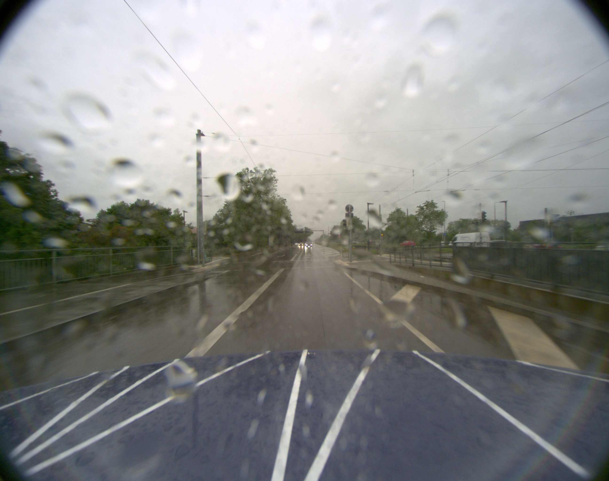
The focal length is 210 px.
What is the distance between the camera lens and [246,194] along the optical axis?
3163 cm

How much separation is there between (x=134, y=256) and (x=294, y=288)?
34.2 ft

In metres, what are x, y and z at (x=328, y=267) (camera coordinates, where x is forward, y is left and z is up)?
(13.34, -1.42, -1.51)

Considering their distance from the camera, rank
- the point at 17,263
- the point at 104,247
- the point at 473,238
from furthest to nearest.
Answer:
the point at 473,238, the point at 104,247, the point at 17,263

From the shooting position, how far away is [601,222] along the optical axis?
6740 centimetres

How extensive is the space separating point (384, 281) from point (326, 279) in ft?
7.76

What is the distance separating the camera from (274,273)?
11854 millimetres

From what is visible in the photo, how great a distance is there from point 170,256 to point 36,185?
296 inches

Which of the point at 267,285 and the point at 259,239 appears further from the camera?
the point at 259,239

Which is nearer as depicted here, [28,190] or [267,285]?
[267,285]

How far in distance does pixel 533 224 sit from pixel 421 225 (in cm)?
1992

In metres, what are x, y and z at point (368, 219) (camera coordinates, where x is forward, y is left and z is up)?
(18.17, -5.36, 1.95)

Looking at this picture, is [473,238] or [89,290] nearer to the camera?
[89,290]

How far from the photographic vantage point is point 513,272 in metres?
5.04

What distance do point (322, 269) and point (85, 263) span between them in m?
11.2

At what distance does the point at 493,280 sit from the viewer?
18.4 ft

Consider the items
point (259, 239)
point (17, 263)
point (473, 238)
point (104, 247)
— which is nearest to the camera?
point (17, 263)

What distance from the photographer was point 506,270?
519 centimetres

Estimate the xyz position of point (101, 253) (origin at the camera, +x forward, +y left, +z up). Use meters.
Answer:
(10.26, 9.81, -0.49)

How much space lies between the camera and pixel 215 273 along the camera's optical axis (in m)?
12.6

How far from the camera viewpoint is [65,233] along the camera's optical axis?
1237cm

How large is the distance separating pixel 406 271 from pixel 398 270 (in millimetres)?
347

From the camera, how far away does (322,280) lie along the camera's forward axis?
9048 mm
